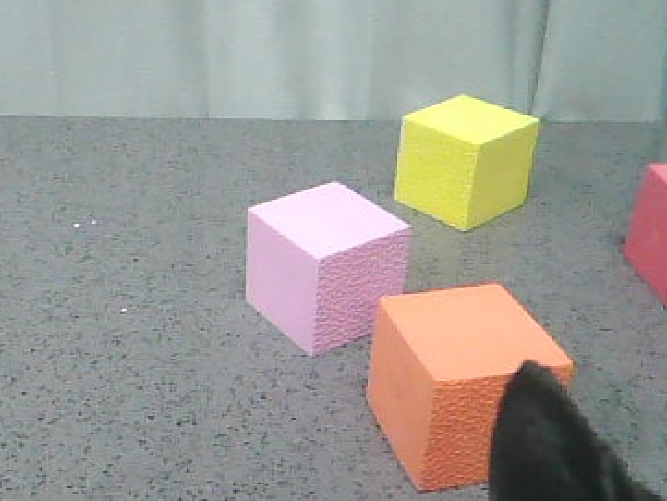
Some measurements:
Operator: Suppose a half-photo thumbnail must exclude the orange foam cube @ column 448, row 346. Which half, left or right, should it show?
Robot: left
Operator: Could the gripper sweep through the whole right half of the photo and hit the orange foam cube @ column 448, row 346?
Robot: yes
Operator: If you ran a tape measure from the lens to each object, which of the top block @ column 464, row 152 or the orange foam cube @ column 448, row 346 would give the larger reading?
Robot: the top block
